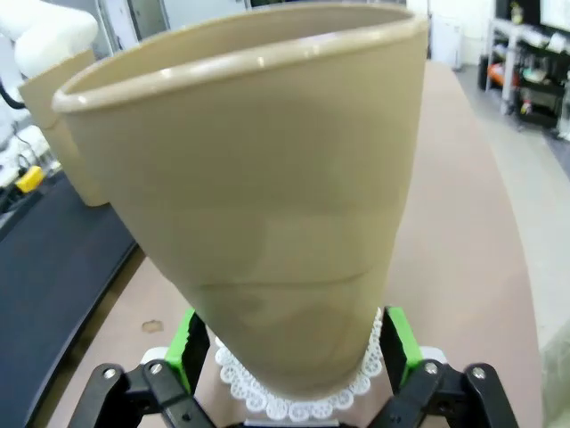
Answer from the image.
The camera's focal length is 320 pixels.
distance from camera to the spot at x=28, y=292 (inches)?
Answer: The distance between the lens and the spot at x=28, y=292 is 8.9 inches.
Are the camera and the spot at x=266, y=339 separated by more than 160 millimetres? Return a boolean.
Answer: false
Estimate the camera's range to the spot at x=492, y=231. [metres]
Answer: The spot at x=492, y=231 lies at roughly 0.203 metres from the camera.
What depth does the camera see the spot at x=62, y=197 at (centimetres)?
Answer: The distance between the lens and the spot at x=62, y=197 is 34.1 centimetres.
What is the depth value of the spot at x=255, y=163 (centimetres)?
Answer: The spot at x=255, y=163 is at a depth of 5.8 centimetres.
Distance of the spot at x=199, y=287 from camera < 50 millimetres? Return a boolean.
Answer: false
